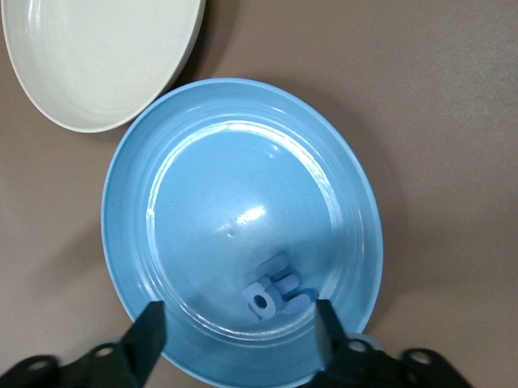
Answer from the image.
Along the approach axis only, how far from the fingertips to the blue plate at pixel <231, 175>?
Around 5.9 cm forward.
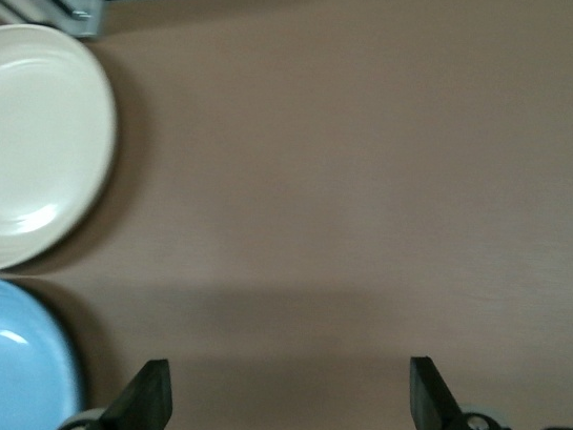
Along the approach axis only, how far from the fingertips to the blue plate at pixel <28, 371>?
Around 12.3 cm forward.
